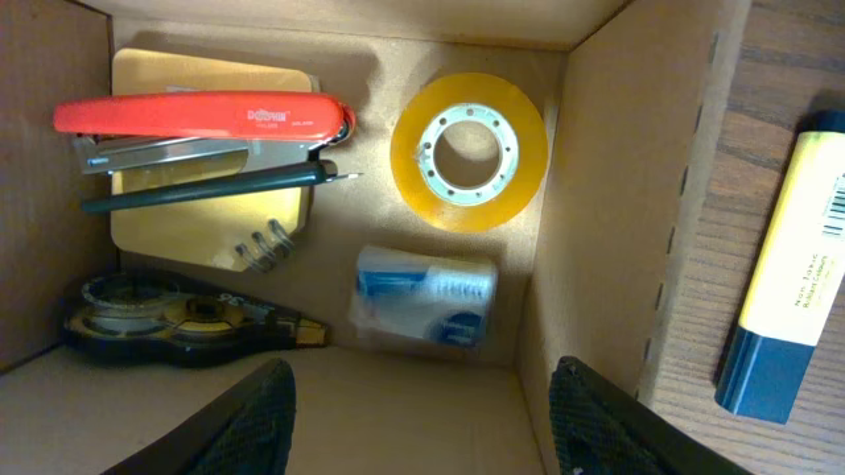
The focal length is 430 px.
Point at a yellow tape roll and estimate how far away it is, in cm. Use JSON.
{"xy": [465, 98], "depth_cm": 15.1}
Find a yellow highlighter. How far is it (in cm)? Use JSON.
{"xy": [799, 271], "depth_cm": 15.3}
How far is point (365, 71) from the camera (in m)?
0.166
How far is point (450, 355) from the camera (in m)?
0.185
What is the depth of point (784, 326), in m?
0.157
